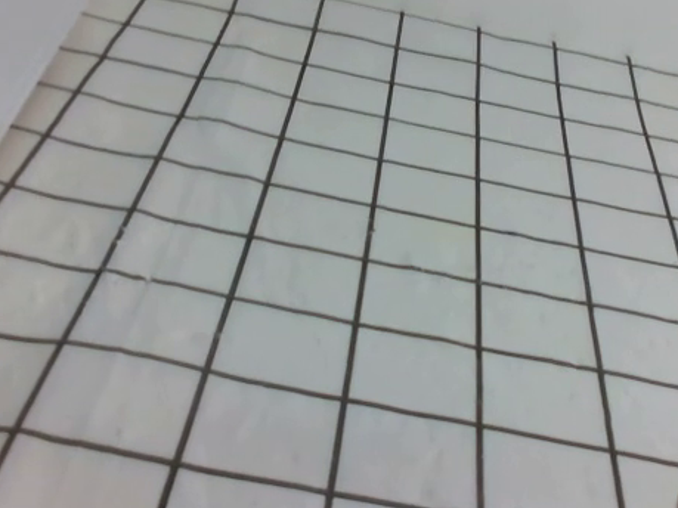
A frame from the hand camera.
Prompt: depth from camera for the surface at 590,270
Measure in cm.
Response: 39.4 centimeters

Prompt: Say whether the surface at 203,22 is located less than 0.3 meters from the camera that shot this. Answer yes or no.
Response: no

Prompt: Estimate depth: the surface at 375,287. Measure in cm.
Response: 36.0 centimeters

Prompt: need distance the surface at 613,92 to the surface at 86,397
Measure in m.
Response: 0.378 meters

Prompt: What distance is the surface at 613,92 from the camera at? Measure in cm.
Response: 53.7 centimeters

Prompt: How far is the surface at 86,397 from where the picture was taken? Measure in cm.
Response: 29.1 centimeters

